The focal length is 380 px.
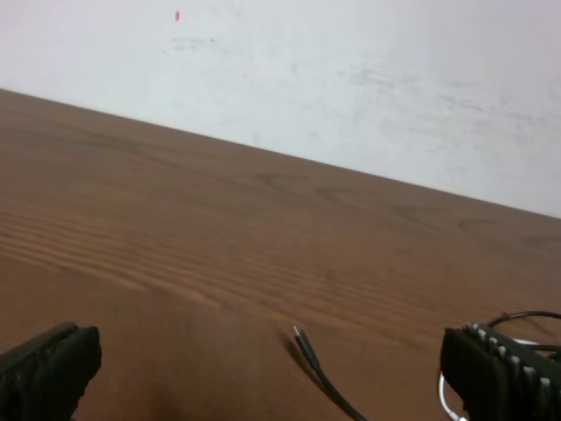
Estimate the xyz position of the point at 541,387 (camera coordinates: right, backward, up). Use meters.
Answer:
(0.044, -0.065, -0.030)

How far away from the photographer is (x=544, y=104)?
0.53 m

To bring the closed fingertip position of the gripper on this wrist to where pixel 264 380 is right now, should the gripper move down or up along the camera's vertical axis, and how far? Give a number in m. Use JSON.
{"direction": "down", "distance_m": 0.086}

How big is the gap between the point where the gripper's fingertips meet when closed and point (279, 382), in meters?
0.19

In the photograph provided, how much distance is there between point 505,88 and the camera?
1.723ft

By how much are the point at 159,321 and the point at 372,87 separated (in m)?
0.42

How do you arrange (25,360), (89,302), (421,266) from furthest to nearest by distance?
(421,266)
(89,302)
(25,360)

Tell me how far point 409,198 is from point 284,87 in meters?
0.24

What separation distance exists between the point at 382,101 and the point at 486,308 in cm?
30.9

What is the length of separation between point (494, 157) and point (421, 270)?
277mm

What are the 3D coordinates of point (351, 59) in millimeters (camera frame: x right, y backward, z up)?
(97, -523, 208)

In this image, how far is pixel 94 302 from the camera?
28.9 centimetres

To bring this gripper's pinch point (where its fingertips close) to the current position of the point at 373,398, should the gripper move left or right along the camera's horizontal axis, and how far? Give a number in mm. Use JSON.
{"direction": "right", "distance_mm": 69}

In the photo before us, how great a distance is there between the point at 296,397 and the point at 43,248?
0.24 meters

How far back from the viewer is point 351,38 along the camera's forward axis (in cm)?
51.0

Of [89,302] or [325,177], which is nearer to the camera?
[89,302]

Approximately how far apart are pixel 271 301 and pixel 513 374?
10.63 inches

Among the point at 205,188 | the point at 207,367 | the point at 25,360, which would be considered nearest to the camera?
the point at 25,360

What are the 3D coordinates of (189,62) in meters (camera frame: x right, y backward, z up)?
(-0.131, -0.545, 0.214)

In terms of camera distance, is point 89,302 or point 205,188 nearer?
point 89,302

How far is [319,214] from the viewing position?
1.536 feet

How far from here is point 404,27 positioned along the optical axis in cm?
49.8

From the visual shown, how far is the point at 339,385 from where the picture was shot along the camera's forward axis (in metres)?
0.28

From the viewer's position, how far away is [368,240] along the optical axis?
44.3cm

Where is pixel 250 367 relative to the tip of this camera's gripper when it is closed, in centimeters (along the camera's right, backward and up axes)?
(-1.9, -17.7, -7.9)

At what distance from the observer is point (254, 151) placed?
58.3 cm

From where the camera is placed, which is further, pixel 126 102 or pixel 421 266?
pixel 126 102
